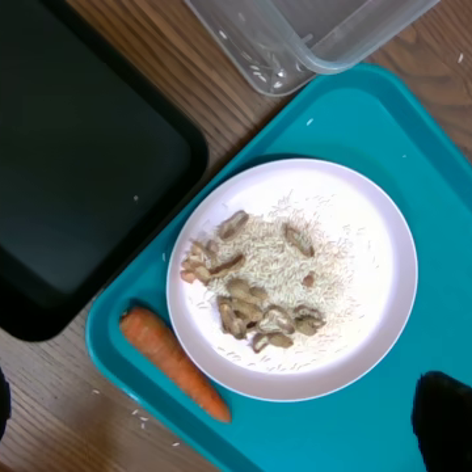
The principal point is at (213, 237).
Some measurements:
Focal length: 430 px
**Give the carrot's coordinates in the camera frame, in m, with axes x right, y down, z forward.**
(-0.047, 0.065, 0.302)

